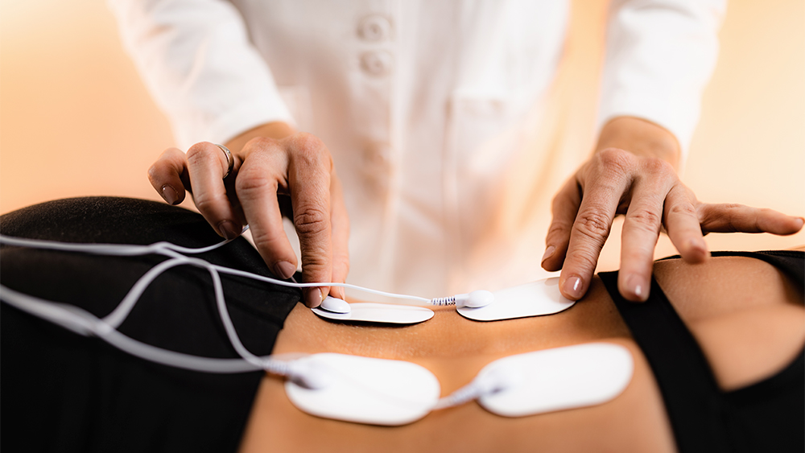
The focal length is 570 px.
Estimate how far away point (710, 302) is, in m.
0.327
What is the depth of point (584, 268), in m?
0.386
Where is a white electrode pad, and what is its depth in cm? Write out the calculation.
Location: (365, 390)
Edge pixels: (285, 385), (438, 393)
Span in the image = sqrt((438 - 285)**2 + (393 - 385)**2) = 153 px
Physical span ~ 8.6 cm
Depth = focal length * physical span / span in the image = 570 * 8.6 / 153 = 32.0 cm
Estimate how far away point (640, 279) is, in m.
0.341
